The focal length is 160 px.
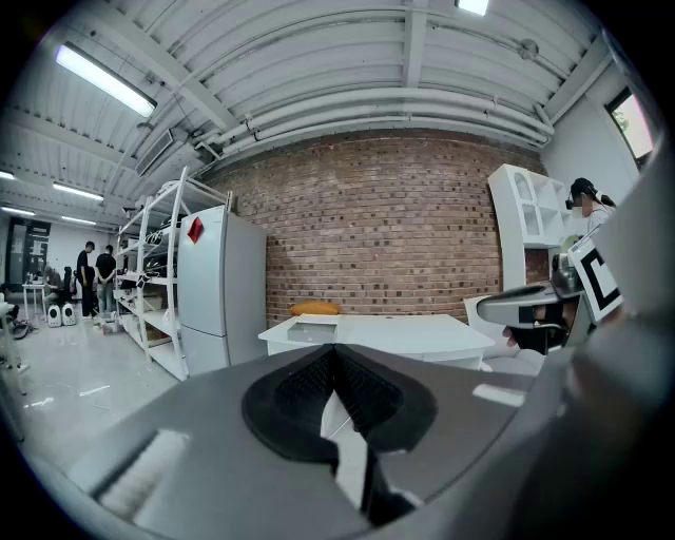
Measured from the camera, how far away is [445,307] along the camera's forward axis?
1161mm

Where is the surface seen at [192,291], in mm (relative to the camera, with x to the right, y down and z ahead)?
(-1006, 171, 905)

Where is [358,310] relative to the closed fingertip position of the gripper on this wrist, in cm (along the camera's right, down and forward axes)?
(19.1, 30.9, 119.2)

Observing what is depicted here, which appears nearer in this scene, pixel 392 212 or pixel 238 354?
pixel 238 354

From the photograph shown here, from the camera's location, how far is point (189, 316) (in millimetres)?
906

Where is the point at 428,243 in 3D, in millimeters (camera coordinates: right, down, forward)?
(793, -206, 1216)

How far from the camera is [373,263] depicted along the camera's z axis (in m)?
1.30

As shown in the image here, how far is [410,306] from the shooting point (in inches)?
47.99

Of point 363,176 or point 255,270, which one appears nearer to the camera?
point 255,270

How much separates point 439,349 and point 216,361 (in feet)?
4.48

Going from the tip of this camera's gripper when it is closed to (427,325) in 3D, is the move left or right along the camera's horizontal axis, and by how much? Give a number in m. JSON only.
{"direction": "right", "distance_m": 0.632}

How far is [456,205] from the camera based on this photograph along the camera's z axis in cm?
117.6

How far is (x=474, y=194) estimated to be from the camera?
1.14m

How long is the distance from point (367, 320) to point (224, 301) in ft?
3.34

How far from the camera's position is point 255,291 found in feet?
4.13

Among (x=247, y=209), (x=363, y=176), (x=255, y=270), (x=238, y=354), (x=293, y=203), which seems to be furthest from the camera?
(x=247, y=209)

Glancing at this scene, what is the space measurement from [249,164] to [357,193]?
143.8 centimetres

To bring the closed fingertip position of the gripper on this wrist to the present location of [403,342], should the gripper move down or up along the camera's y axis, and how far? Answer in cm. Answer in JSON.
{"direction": "down", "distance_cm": 34.4}

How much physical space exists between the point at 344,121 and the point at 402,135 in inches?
24.15

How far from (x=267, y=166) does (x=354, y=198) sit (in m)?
1.13

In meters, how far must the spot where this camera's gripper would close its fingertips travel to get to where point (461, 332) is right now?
1.06

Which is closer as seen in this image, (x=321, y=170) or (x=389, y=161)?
(x=389, y=161)

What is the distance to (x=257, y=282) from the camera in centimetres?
129.1

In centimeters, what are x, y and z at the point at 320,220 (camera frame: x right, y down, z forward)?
(-12.9, -42.3, 140.7)

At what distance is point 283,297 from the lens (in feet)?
4.72

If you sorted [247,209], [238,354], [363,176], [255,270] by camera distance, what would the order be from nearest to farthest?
[238,354] < [255,270] < [363,176] < [247,209]

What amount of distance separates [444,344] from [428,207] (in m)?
1.11
